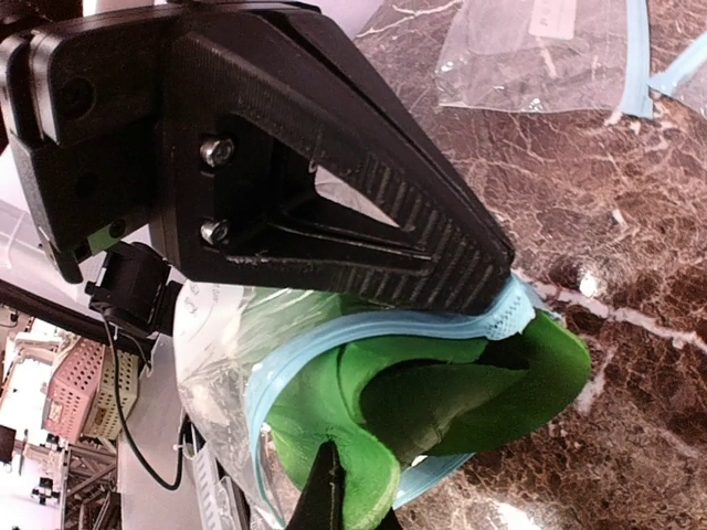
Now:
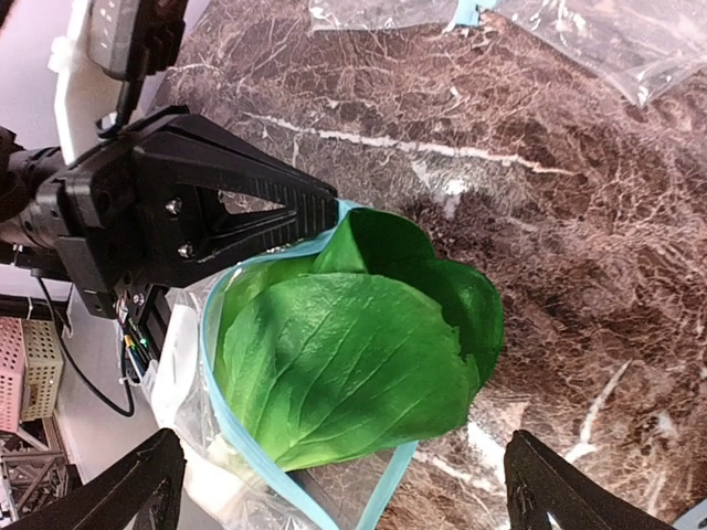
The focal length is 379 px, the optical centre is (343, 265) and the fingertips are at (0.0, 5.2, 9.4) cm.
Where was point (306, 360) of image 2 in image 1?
out of view
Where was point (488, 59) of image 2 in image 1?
[667, 171]
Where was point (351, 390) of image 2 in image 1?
out of view
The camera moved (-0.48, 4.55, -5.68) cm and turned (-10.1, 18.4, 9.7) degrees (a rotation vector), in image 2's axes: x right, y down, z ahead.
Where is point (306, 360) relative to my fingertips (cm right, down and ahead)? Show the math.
Match in image 1: out of view, so can't triangulate
Estimated depth ≈ 11.5 cm
Right of the camera = (x − centre x) × depth ÷ focal length = (306 − 343) × 11.5 ÷ 379 = -1.1 cm
Down from the camera = (y − centre y) × depth ÷ focal length = (360 − 265) × 11.5 ÷ 379 = 2.9 cm
From the fingertips = (right, down, depth) − fingertips = (-1.1, 2.9, 11.5) − (0.0, 5.2, 9.4) = (-1.1, -2.3, 2.1) cm
Would closing now pinch that exact spot? no
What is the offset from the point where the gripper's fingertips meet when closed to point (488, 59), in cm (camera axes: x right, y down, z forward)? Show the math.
Match in image 1: (667, 171)
Lens distortion: too large to triangulate
Estimated depth ≈ 19.7 cm
Right of the camera ≈ 8.9 cm
Down from the camera ≈ -12.7 cm
From the fingertips = (right, down, depth) − fingertips = (8.9, -12.7, 19.7) − (0.0, 5.2, 9.4) = (8.9, -17.9, 10.3) cm
Would closing now pinch that exact spot? no
